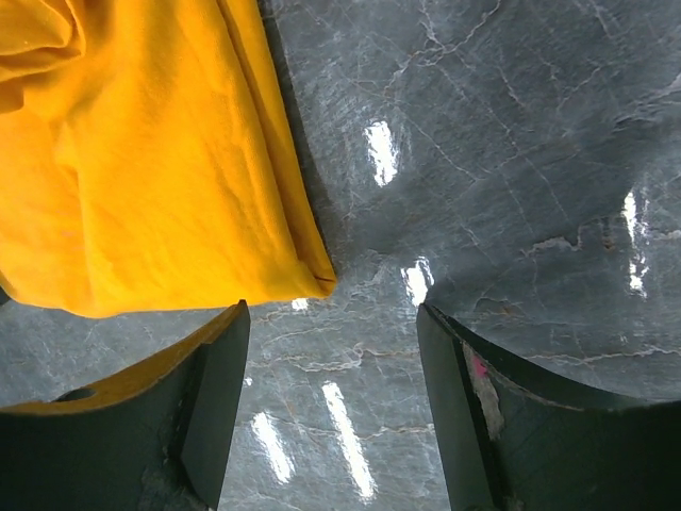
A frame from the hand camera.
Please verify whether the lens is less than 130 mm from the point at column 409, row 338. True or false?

false

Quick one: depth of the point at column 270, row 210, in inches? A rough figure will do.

6 in

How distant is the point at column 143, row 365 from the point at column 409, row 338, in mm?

99 mm

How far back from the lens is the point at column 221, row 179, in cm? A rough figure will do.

15 cm

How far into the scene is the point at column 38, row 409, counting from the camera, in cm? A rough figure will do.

6 cm

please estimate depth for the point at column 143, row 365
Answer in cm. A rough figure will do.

9 cm

